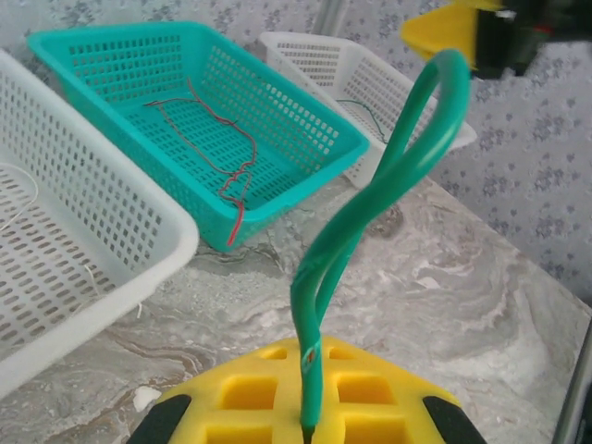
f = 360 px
Out of the white basket near x=373, y=81 and the teal basket near x=301, y=125, closest to the camera is the teal basket.
Of point x=366, y=280 and point x=541, y=294, the one in front from the camera's view is point x=366, y=280.
The distance between the lens and point x=3, y=117 is 14.9 inches.
